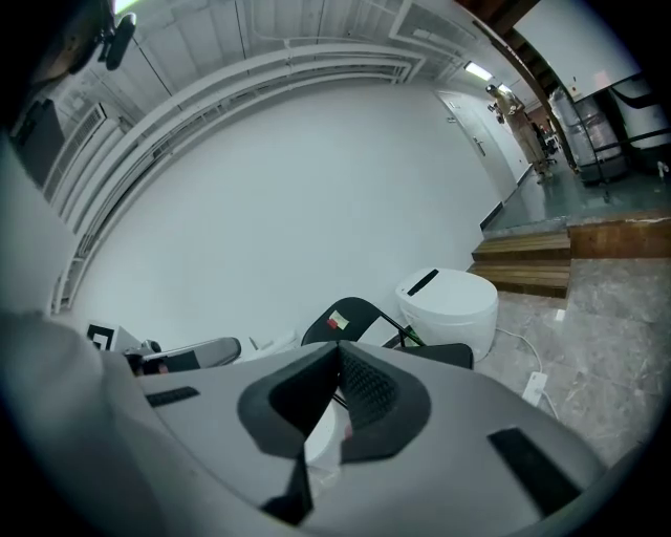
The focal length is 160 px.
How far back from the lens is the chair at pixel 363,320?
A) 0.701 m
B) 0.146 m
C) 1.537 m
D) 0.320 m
A) 0.701 m
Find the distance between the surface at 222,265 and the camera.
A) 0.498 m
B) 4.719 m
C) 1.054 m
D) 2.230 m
C) 1.054 m
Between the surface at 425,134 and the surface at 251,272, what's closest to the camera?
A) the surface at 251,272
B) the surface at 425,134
A) the surface at 251,272
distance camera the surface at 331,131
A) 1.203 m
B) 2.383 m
A) 1.203 m
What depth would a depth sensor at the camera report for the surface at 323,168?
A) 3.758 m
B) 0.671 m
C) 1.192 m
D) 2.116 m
C) 1.192 m
